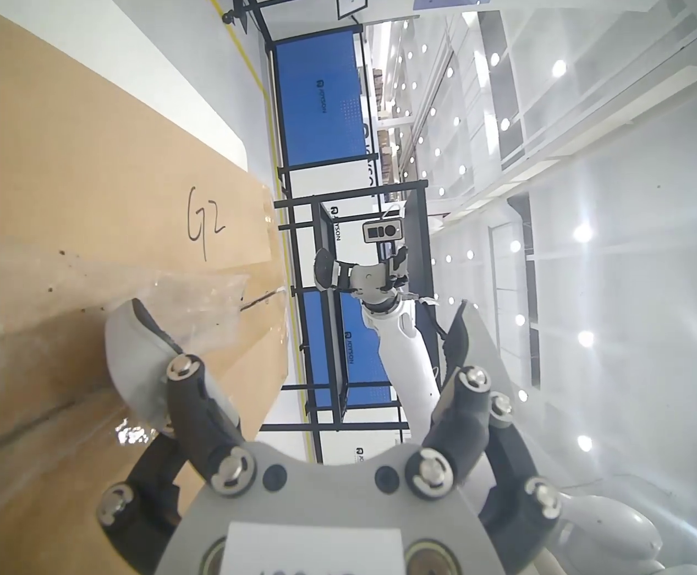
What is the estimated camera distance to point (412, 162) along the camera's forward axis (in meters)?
5.519

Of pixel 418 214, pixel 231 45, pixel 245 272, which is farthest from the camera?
pixel 231 45

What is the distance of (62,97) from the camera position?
0.079m

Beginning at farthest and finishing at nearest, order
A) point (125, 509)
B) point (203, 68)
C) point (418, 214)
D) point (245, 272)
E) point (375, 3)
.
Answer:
point (375, 3), point (203, 68), point (418, 214), point (245, 272), point (125, 509)

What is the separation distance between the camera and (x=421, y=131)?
5.381m

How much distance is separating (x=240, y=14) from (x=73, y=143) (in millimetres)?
2984

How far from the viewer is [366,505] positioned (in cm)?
6.0

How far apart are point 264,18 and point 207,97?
6.275 feet

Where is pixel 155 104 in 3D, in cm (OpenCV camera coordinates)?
(-26.5, -25.4, 33.5)

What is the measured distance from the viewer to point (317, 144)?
118.80 inches

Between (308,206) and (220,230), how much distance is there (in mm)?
3026

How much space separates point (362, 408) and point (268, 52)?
4.380 metres

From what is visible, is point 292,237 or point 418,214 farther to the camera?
point 292,237

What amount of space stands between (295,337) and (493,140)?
4278 millimetres

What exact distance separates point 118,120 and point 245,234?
12.9 centimetres

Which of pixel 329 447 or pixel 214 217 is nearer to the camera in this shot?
pixel 214 217

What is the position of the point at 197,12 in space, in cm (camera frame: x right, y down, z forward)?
(-97.1, -179.0, 153.3)

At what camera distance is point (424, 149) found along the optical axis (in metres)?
5.486

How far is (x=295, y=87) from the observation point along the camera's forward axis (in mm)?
2962

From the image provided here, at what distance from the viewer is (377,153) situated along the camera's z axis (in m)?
3.023

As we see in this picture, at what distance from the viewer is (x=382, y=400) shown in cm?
326.6

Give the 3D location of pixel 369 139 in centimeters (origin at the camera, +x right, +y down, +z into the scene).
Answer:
(24.4, -168.2, 300.6)
